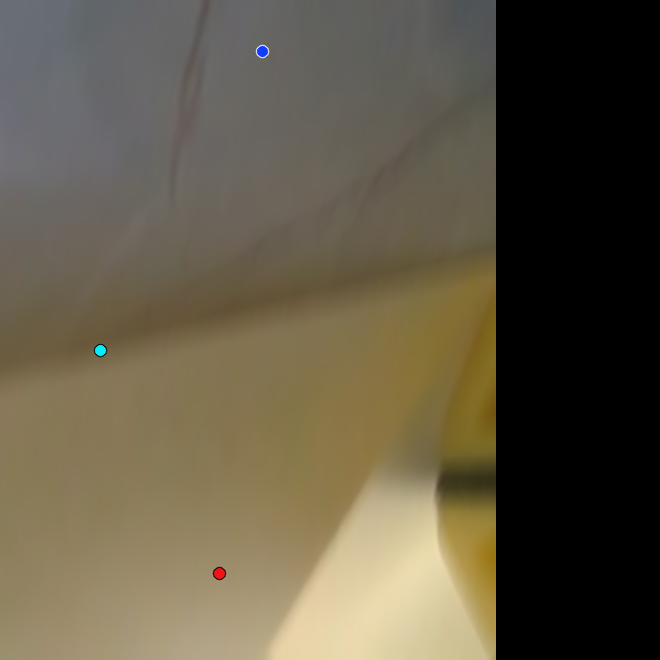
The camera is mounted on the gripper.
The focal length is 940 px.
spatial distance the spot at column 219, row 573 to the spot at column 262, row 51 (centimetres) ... 4
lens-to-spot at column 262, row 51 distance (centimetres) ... 6
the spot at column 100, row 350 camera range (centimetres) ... 7
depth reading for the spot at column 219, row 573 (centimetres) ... 8
